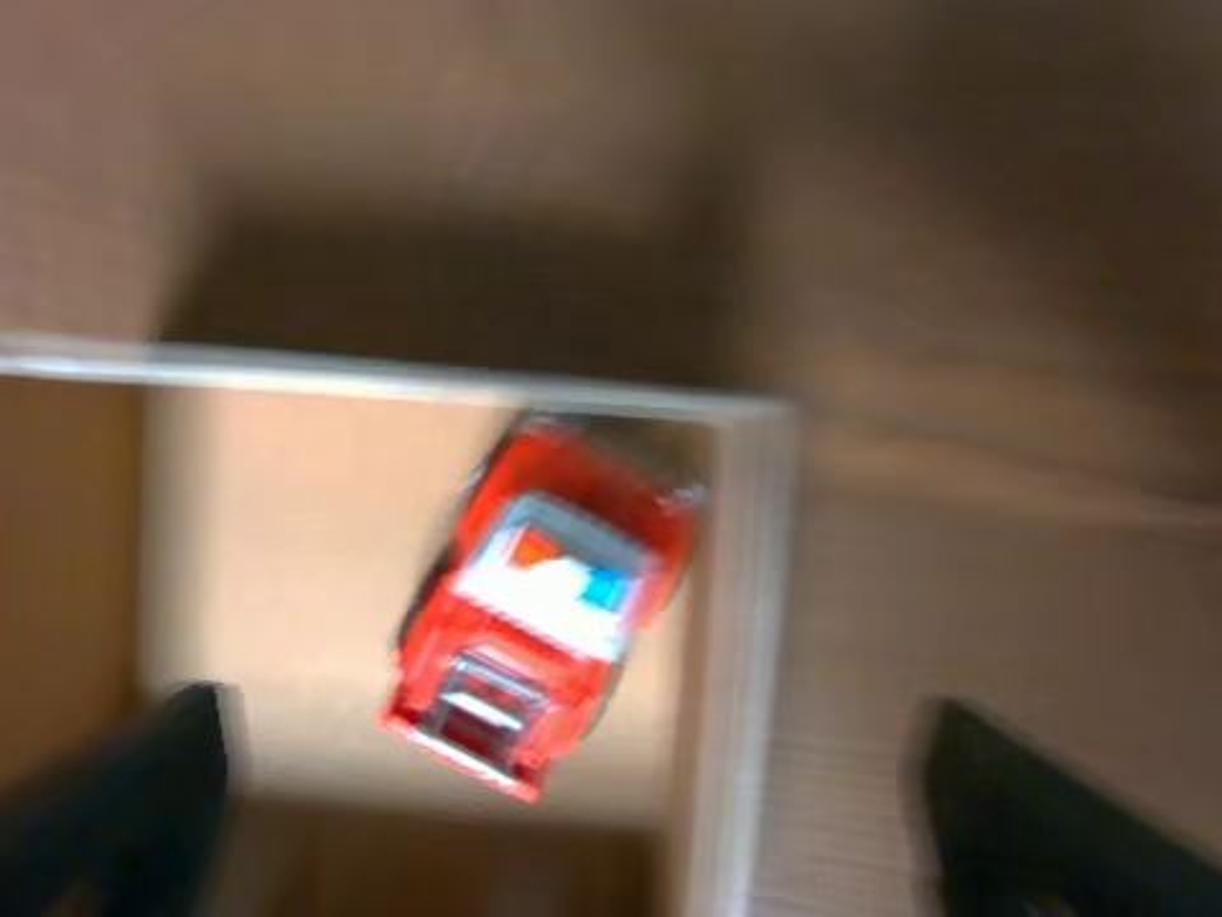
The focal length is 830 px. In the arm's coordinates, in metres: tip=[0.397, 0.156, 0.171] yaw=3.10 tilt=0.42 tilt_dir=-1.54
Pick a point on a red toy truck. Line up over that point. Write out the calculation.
Red toy truck: pixel (551, 582)
Spot straight below the gripper: (579, 592)
Gap right in the picture: about -0.007 m
Gap up in the picture: about 0.003 m
Picture right, in the arm's axes = (cos(yaw), sin(yaw)) = (cos(3.10), sin(3.10)) = (-0.999, 0.042)
Picture up, in the arm's axes = (-sin(yaw), cos(yaw)) = (-0.042, -0.999)
Move = gap right * picture right + gap up * picture up = -0.007 * (-0.999, 0.042) + 0.003 * (-0.042, -0.999) = (0.007, -0.003) m
New position = tip + move = (0.397, 0.156) + (0.007, -0.003) = (0.404, 0.153) m
Length of the move = sqrt(0.007^2 + (-0.003)^2) = 0.008 m
Lined up to begin with (within 0.02 m)? 0.008 < 0.02, so yes
